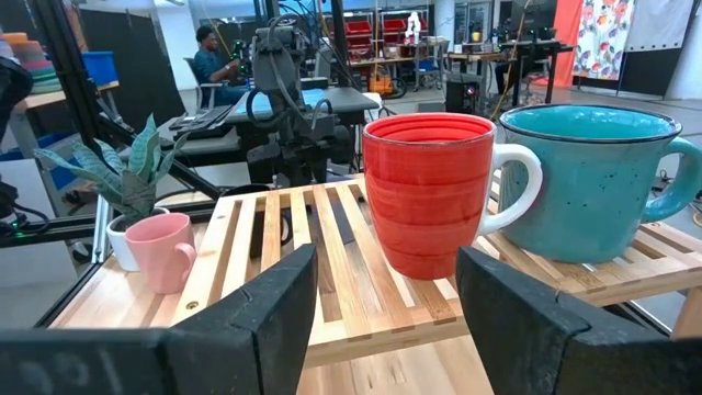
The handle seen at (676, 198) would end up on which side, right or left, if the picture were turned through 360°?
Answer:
right
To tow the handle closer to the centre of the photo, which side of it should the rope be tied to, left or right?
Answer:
left
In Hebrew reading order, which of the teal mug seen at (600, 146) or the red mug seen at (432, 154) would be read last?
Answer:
the red mug
